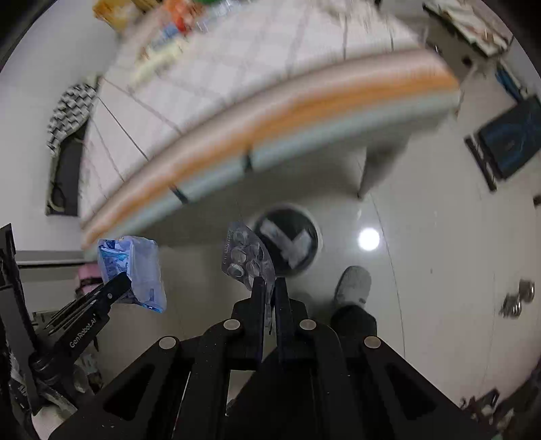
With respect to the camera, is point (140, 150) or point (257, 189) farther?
point (257, 189)

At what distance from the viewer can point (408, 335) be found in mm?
674

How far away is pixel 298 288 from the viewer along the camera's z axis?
864 mm

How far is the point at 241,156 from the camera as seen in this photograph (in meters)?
0.185

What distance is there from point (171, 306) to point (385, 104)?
51.71 inches

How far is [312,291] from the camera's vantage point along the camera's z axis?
33.14 inches

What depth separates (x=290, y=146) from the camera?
0.581ft

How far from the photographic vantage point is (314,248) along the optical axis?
62.5 cm

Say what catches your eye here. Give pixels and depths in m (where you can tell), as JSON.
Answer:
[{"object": "bench", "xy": [271, 101], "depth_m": 0.171}, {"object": "round bin", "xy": [291, 242]}, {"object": "empty blister pack", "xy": [245, 259], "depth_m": 0.170}]

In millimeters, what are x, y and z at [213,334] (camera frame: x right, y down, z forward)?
(-21, 40, 69)

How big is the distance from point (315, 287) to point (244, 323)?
2.665 feet

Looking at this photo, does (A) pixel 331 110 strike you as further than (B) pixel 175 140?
No

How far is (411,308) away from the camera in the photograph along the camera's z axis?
0.685 m

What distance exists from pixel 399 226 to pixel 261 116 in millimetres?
782

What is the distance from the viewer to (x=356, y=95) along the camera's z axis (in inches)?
5.66

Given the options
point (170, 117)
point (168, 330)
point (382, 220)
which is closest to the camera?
point (170, 117)

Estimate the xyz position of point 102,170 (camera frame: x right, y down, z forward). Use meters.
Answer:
(-0.310, -0.111, 0.284)

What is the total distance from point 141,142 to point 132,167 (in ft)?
0.125
